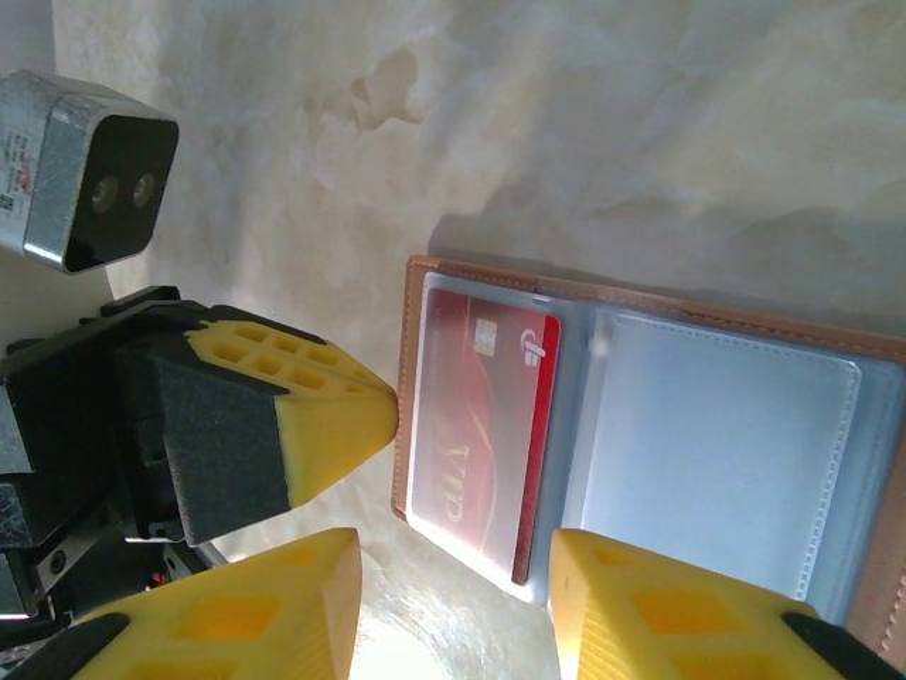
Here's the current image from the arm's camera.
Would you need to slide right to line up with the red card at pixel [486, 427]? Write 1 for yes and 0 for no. 1
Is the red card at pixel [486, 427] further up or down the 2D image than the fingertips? The red card at pixel [486, 427] is further up in the 2D image.
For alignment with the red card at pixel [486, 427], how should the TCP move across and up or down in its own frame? Move 1.0 cm right and 2.9 cm down.
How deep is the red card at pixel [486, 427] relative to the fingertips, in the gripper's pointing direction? Still 8.1 cm.
